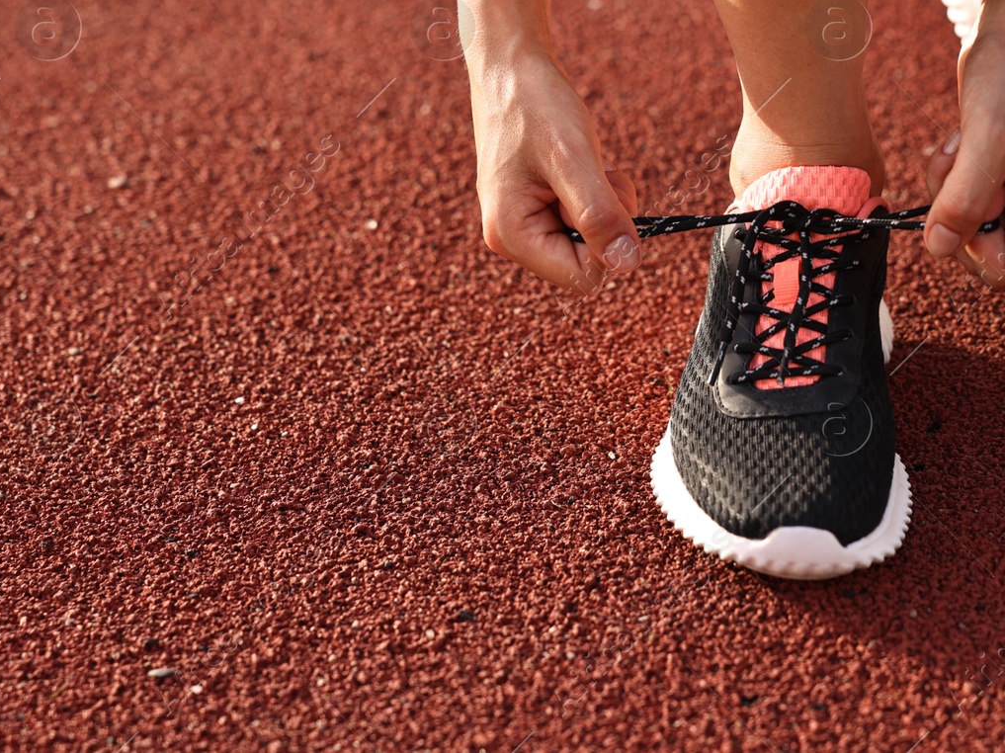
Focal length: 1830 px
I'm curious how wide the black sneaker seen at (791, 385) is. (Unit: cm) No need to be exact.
around 9 centimeters
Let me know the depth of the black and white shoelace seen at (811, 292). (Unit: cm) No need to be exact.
around 80 centimeters
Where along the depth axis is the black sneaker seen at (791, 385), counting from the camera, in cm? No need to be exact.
around 79 centimeters
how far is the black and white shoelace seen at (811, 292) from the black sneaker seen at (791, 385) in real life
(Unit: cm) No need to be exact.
around 4 centimeters
